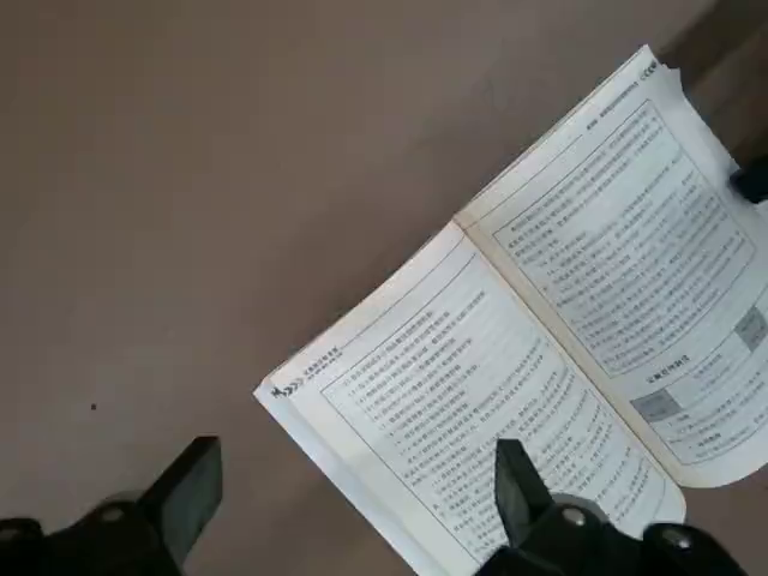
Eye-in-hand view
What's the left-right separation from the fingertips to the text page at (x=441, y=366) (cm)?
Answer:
4 cm right or so.
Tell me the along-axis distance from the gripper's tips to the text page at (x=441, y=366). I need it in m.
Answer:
I'd say 0.10 m.
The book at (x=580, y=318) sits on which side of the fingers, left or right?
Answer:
For the book at (x=580, y=318), it's right.
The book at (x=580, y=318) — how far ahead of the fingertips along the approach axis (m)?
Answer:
Approx. 0.13 m.
